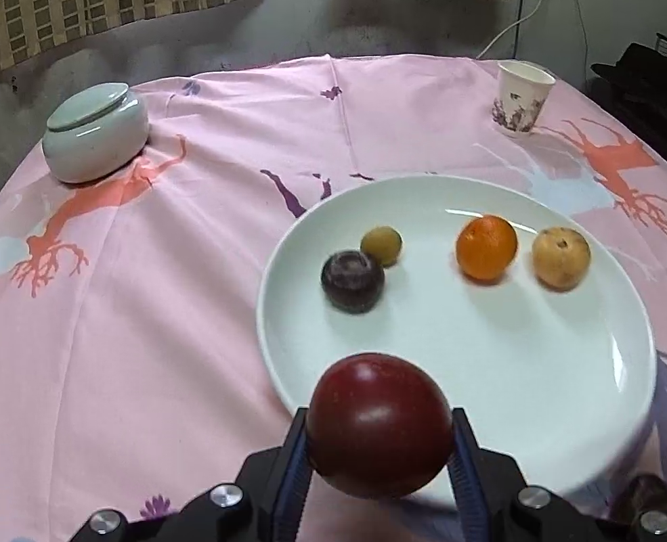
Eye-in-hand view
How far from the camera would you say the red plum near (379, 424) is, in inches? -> ~3.6 inches.
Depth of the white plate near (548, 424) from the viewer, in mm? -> ~204 millimeters.
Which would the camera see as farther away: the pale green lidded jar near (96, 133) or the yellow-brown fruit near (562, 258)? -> The pale green lidded jar.
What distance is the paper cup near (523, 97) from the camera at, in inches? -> ~16.4 inches.
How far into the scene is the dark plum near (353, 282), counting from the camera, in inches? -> ~10.1 inches.
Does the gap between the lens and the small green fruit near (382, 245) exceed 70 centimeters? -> No.
